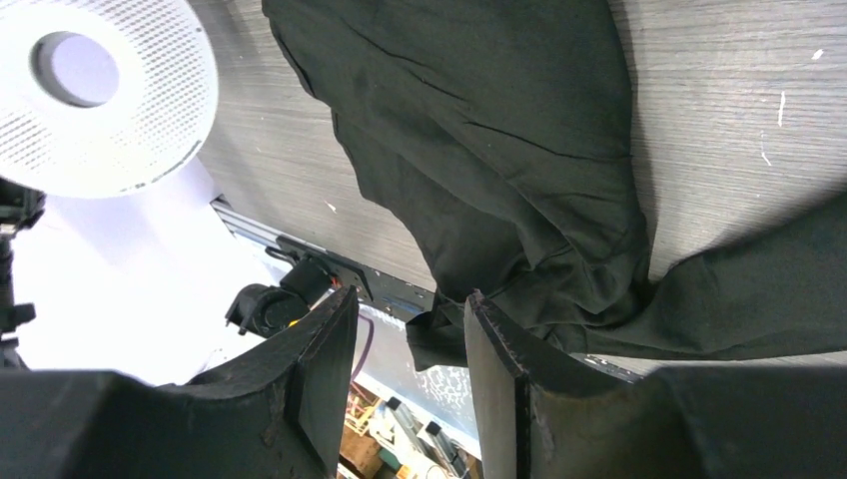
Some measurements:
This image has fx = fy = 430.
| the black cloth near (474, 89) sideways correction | 36 mm to the right |
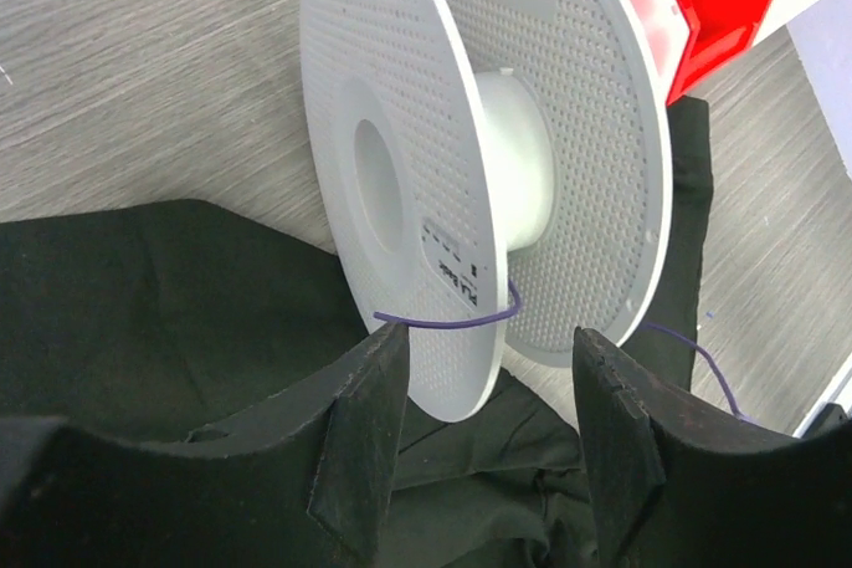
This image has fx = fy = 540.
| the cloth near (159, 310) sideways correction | 164 mm to the left |
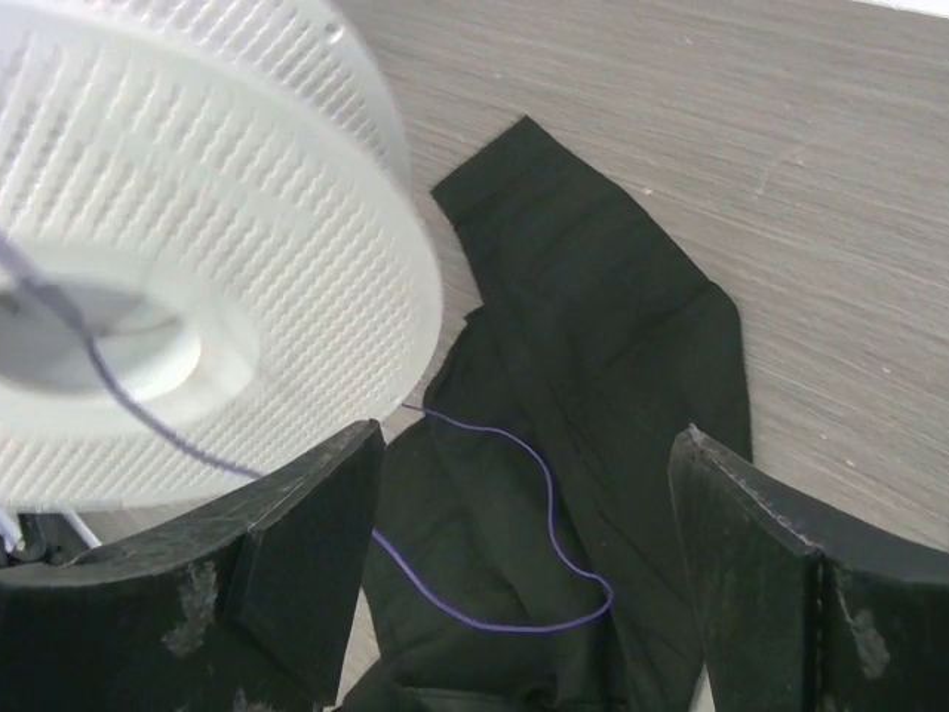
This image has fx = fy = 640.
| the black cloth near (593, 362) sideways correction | 44 mm to the right |
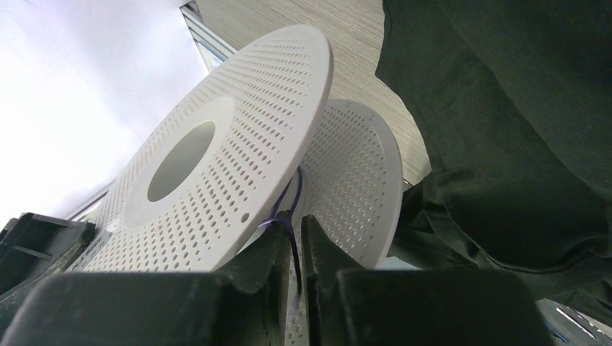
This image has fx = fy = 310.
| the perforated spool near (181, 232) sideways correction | 45 mm to the left |
